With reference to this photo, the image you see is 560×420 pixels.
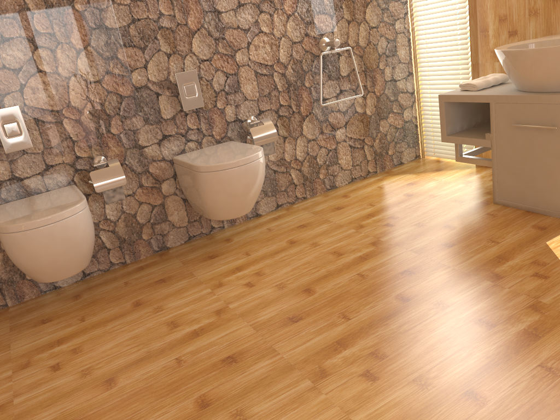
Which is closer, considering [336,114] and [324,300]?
[324,300]

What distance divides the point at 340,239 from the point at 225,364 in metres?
1.03

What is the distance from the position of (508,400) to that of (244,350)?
0.85 m

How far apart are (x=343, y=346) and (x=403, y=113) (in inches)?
86.6

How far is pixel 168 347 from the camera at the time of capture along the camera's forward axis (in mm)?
1824

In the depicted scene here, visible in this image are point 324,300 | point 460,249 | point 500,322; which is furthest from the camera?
point 460,249

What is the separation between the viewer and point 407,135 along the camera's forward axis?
136 inches

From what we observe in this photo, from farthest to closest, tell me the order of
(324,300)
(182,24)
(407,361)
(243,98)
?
(243,98) → (182,24) → (324,300) → (407,361)

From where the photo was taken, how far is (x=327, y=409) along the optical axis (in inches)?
54.4

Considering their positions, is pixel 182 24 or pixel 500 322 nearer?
pixel 500 322

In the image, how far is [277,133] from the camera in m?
2.94

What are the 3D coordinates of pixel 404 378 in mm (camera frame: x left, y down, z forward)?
(-372, 501, 1445)

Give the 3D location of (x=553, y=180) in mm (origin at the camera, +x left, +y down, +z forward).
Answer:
(-1257, -135, 2231)

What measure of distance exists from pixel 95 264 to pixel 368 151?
6.18 ft

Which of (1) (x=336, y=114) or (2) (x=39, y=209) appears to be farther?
(1) (x=336, y=114)

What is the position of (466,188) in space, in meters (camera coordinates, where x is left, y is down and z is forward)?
(-1.09, -0.12, 2.84)

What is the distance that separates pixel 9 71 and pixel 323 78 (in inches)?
67.7

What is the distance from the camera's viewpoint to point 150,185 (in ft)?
8.59

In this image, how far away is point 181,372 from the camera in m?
1.66

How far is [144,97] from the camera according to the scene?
2510 millimetres

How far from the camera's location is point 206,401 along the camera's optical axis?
4.94 ft

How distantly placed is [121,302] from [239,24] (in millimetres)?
1601

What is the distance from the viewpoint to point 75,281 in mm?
2525
